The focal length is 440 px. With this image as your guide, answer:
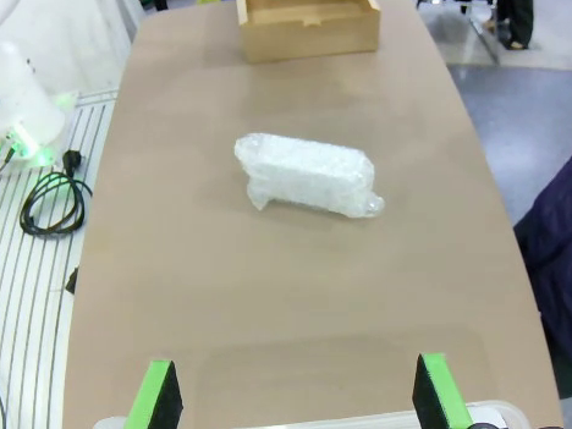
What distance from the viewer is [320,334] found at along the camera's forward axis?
0.499 meters

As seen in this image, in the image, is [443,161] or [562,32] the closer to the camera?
[443,161]

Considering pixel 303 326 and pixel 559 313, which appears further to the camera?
pixel 559 313

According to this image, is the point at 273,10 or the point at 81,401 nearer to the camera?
the point at 81,401

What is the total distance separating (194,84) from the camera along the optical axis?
76.1cm

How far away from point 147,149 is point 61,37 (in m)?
1.538

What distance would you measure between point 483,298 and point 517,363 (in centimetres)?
9.2

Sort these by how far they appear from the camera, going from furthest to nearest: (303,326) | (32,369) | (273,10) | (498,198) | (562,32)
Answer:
1. (562,32)
2. (273,10)
3. (32,369)
4. (498,198)
5. (303,326)

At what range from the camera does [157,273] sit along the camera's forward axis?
1.836ft

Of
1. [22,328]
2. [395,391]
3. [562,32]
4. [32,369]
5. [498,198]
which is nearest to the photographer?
[395,391]

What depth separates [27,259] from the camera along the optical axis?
74.5 cm

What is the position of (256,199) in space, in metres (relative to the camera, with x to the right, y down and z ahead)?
(-0.040, -0.020, 0.594)

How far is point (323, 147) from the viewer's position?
55.4 cm

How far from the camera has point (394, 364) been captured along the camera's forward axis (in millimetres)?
471

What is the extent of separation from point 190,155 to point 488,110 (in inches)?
68.30

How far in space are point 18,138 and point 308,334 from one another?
75.0 centimetres

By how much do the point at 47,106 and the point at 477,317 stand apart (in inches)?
36.06

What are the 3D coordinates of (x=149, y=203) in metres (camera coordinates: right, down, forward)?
(-0.196, -0.017, 0.622)

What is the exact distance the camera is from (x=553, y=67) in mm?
2133

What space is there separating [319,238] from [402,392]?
0.719 ft

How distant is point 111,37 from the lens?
188.4 centimetres

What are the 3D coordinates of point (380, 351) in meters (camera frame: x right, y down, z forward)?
(0.108, 0.154, 0.482)

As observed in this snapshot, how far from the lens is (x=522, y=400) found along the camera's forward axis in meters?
0.430
